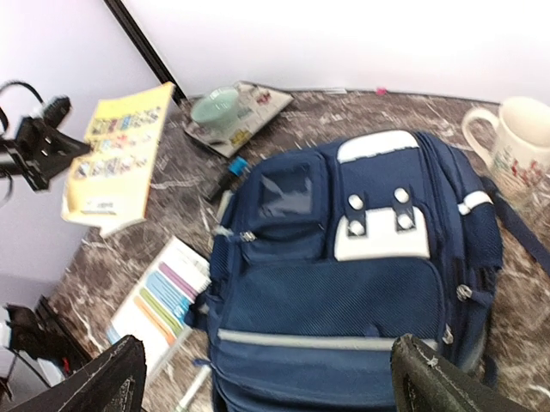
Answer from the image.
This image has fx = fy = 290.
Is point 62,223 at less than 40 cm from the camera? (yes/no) No
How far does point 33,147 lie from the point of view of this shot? 29.3 cm
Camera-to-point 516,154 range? 25.1 cm
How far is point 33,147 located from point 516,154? 59.2 cm
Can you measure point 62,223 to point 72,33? 49.3 cm
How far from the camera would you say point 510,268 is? 28.6 cm
